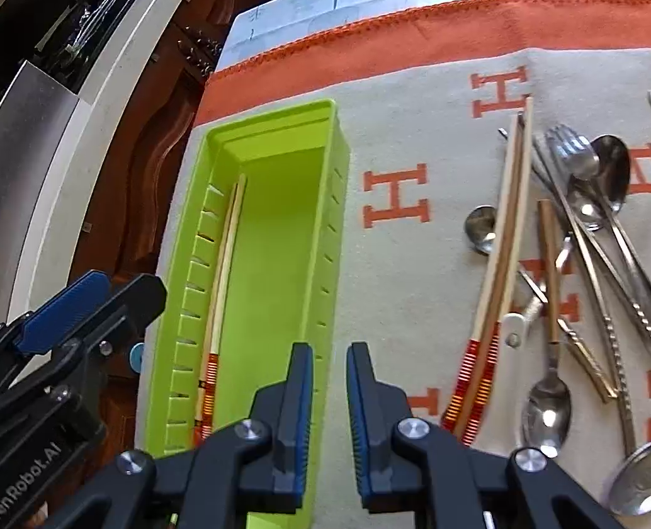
* **proximity winner point (407,441) vs point (330,264):** point (407,441)
* **point (379,423) z-depth:** 0.083m
* **range point (379,423) to point (270,367):** 0.183m
